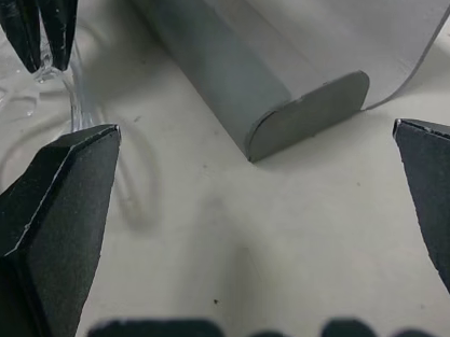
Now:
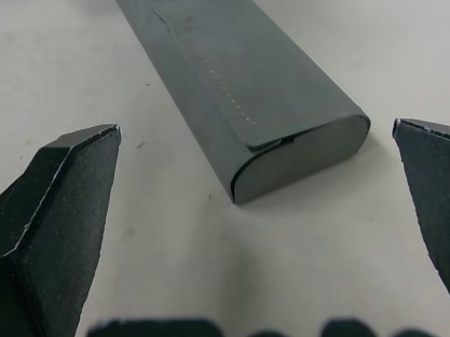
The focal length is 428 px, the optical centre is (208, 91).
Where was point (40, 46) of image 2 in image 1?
hidden
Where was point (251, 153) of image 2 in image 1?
moved
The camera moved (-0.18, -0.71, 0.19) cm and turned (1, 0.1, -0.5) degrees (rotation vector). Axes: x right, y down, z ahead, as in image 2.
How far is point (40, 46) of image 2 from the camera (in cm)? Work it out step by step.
Match in image 1: hidden, so can't triangulate
Depth ≈ 21.2 cm
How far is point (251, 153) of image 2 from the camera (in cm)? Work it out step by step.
Match in image 1: it moved, so can't triangulate
Depth ≈ 13.4 cm
